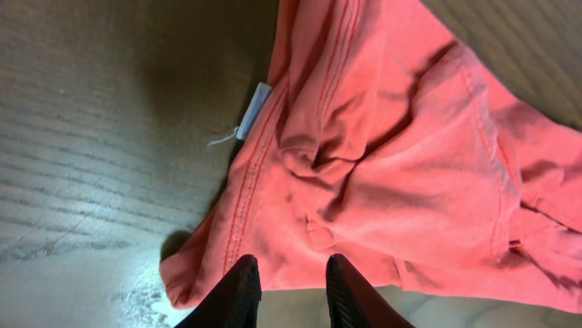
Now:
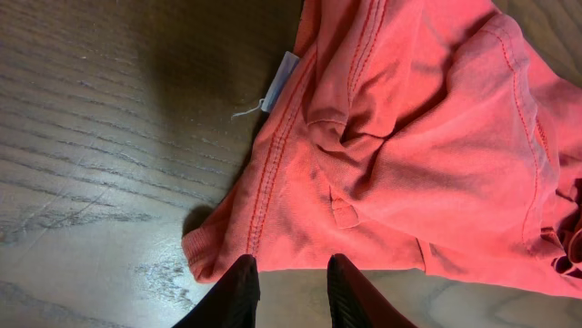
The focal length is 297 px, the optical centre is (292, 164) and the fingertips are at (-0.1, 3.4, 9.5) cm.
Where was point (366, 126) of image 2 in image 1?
[338, 150]
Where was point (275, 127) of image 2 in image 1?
[250, 154]
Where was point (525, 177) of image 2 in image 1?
[489, 194]
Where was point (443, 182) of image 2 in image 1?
[412, 202]
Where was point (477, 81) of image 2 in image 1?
[440, 107]
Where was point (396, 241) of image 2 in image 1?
[371, 259]
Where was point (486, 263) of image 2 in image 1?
[460, 277]
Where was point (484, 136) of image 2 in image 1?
[449, 157]
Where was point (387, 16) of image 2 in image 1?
[352, 51]
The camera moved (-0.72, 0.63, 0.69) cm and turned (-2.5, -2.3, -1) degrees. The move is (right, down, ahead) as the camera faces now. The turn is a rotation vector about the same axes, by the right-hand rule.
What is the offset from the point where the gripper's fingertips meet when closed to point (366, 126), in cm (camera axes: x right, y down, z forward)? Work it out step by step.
In image 1: (338, 150)
Lens distortion: small
Without the rotation = (338, 150) rotated by (2.5, 2.3, 1) degrees = (351, 138)
Shift in x = 351 - 366 = -15 px
Pixels from centre = 351 - 292 = 59 px
Depth = (focal length * move right - pixels from centre * move ahead) / shift = (297 * (-0.72) - 59 * 0.69) / (-15) = (-213.84 - 40.71) / (-15) = -254.55 / (-15) = 17.0 cm
Right of the camera = (x - centre x) * depth / focal length = (366 - 292) * 17.0 / 297 = 4.2 cm
Down from the camera = (y - centre y) * depth / focal length = (126 - 164) * 17.0 / 297 = -2.2 cm
Offset = (right, down, depth) - fingertips = (4.2, -2.2, 17.0) - (-0.1, 3.4, 9.5) = (4.3, -5.6, 7.5) cm
Between the fingers? no
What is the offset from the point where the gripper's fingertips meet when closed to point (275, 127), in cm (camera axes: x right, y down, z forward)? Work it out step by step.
In image 1: (250, 154)
Lens distortion: small
Without the rotation = (250, 154) rotated by (2.5, 2.3, 1) degrees = (262, 140)
Shift in x = 262 - 275 = -13 px
Pixels from centre = 262 - 292 = -30 px
Depth = (focal length * move right - pixels from centre * move ahead) / shift = (297 * (-0.72) - (-30) * 0.69) / (-13) = (-213.84 - (-20.7)) / (-13) = -193.14 / (-13) = 14.9 cm
Right of the camera = (x - centre x) * depth / focal length = (275 - 292) * 14.9 / 297 = -0.9 cm
Down from the camera = (y - centre y) * depth / focal length = (127 - 164) * 14.9 / 297 = -1.9 cm
Offset = (right, down, depth) - fingertips = (-0.9, -1.9, 14.9) - (-0.1, 3.4, 9.5) = (-0.8, -5.3, 5.4) cm
Between the fingers? no
